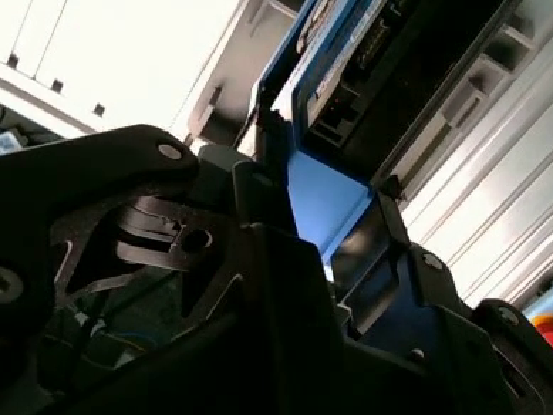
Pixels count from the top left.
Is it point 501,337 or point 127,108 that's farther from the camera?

Point 127,108

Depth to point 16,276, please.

71 mm

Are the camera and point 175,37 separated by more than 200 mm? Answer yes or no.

Yes

